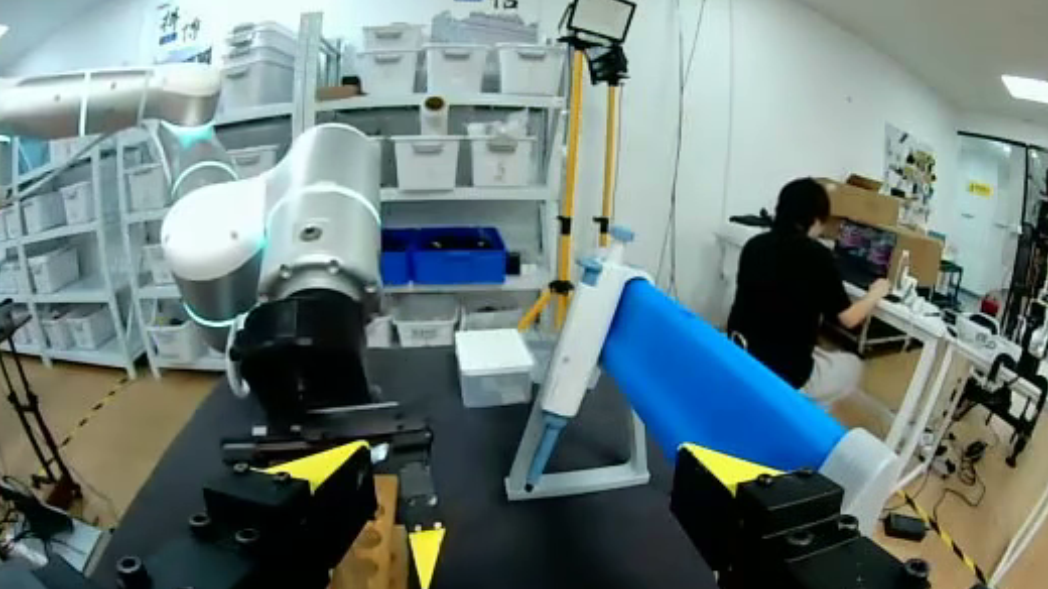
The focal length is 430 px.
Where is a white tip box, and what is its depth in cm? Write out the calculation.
Location: (492, 358)
Edge pixels: (461, 370), (533, 365)
Size in the image = √((533 − 461)² + (370 − 365)²) = 72 px
True size ≈ 10.2 cm
Distance = focal length × true size / size in the image = 430 × 10.2 / 72 = 60.9 cm
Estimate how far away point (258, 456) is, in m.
0.205
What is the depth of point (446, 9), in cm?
193.9
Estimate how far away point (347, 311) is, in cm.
21.9
